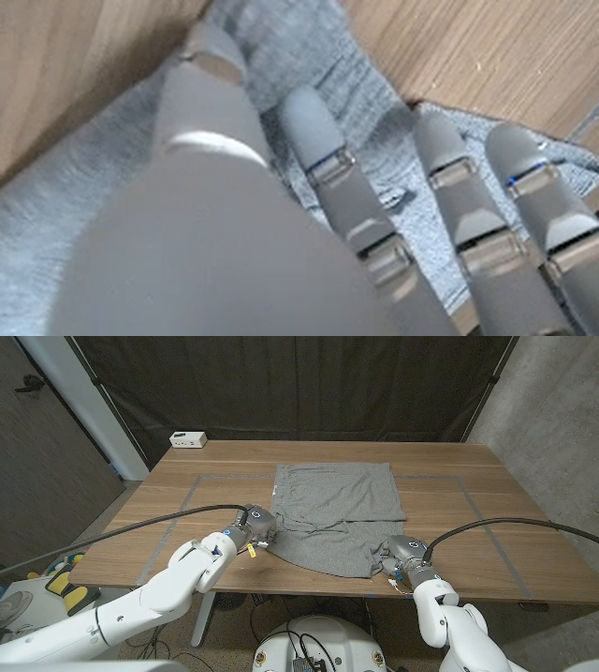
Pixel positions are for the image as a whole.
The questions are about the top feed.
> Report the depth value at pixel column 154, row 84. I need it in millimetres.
It's roughly 146 mm from the lens.
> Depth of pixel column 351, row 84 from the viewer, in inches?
About 6.8 in.
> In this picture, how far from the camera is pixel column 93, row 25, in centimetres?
Pixel column 93, row 25 sits about 13.4 cm away.
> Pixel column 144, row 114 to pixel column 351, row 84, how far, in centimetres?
Around 6.9 cm, point to point.
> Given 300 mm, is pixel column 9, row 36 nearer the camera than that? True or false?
true
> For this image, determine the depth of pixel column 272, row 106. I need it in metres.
Its depth is about 0.159 m.
